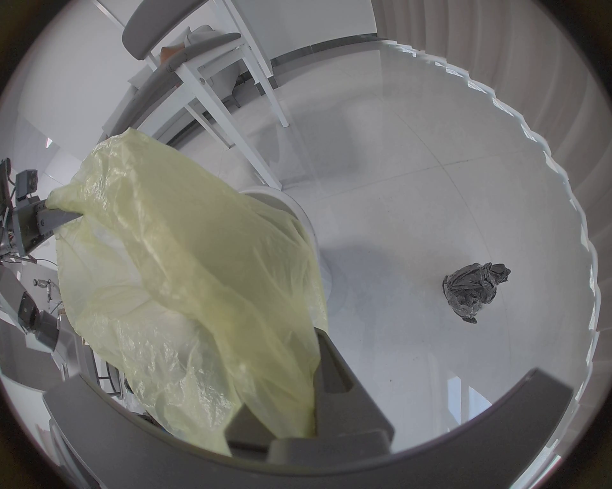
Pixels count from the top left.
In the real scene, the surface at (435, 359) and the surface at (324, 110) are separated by 938 mm, point to point.
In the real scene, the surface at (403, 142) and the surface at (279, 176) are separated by 440 mm, point to point.
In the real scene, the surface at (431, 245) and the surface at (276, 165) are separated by 557 mm, point to point.
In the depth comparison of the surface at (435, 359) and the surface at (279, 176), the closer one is the surface at (435, 359).
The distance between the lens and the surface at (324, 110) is 606 mm.
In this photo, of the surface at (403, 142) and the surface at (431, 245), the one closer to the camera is the surface at (431, 245).
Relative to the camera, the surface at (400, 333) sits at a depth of 301 mm.
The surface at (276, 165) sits 571 mm from the camera.
